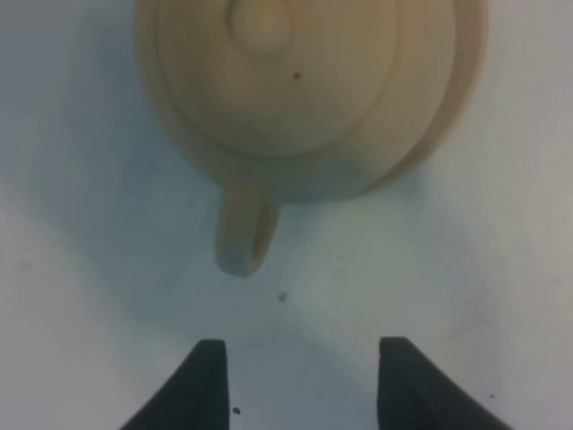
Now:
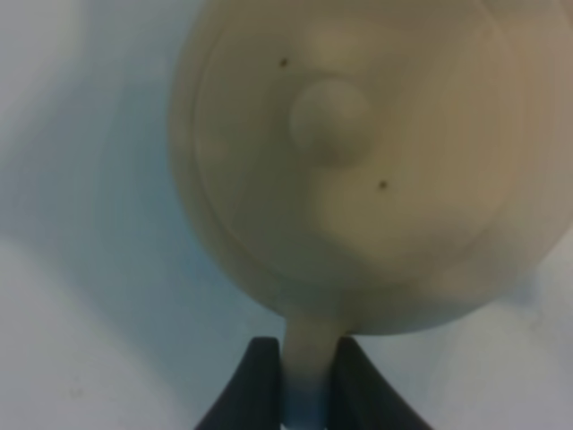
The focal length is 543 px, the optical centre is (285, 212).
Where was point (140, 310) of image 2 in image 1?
[108, 185]
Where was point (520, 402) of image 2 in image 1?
[426, 266]
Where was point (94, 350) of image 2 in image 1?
[62, 222]
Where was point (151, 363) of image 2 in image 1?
[117, 233]
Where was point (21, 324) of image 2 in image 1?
out of view
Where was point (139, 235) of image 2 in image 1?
[111, 116]
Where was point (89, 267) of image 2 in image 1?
[62, 144]
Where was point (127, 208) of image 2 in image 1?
[102, 90]
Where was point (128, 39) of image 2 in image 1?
out of view
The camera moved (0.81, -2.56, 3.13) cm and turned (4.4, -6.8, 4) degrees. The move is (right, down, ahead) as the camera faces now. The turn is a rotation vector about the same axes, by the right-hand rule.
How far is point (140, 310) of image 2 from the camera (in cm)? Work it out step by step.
Same point in image 1: (108, 185)
Lens distortion: small
Corrected for the turn = (108, 185) rotated by (-4.4, 6.8, -4) degrees = (177, 237)
Disparity in y = 237 - 310 = -73 px
Pixels from centre = 237 - 212 = 25 px
Depth = (focal length * move down - pixels from centre * move ahead) / disparity = (543 * (-2.56) - 25 * 3.13) / (-73) = (-1390.08 - 78.25) / (-73) = -1468.33 / (-73) = 20.1 cm
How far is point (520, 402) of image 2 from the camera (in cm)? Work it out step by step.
Same point in image 1: (426, 266)
Lens distortion: small
Corrected for the turn = (426, 266) rotated by (-4.4, 6.8, -4) degrees = (504, 299)
Disparity in y = 299 - 402 = -103 px
Pixels from centre = 299 - 212 = 87 px
Depth = (focal length * move down - pixels from centre * move ahead) / disparity = (543 * (-2.56) - 87 * 3.13) / (-103) = (-1390.08 - 272.31) / (-103) = -1662.39 / (-103) = 16.1 cm
